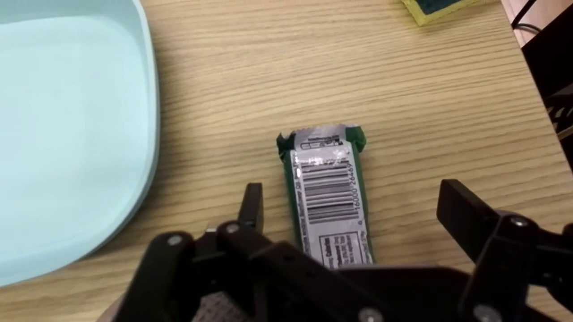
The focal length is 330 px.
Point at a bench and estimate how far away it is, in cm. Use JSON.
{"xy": [287, 81], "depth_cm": 20.8}
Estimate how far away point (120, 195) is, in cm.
18.7
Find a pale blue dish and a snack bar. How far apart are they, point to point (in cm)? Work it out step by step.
Pale blue dish: at (151, 112), depth ≈ 16.9 cm
Snack bar: at (329, 197), depth ≈ 16.4 cm
Gap across the image ≈ 10.2 cm
Depth gap = 16.9 - 16.4 = 0.5 cm
Distance = sqrt(gap across the image^2 + depth gap^2) = sqrt(10.2^2 + 0.5^2) = 10.2 cm
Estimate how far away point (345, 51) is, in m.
0.21
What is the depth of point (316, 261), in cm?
8.7
